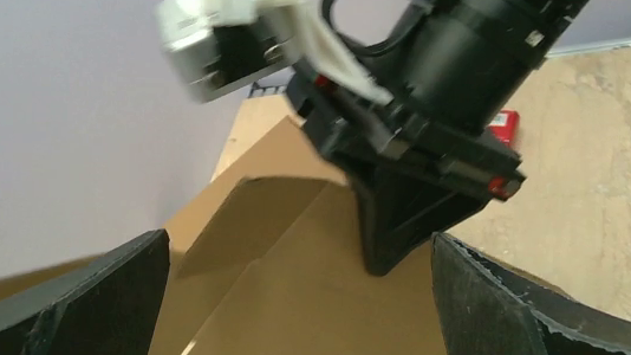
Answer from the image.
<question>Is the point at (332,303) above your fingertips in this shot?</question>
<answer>no</answer>
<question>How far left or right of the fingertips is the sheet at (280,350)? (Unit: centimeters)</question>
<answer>left: 1.3 cm</answer>
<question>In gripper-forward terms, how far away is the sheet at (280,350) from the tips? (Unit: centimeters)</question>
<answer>0.5 cm</answer>
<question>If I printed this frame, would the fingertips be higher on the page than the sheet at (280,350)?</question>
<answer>yes</answer>
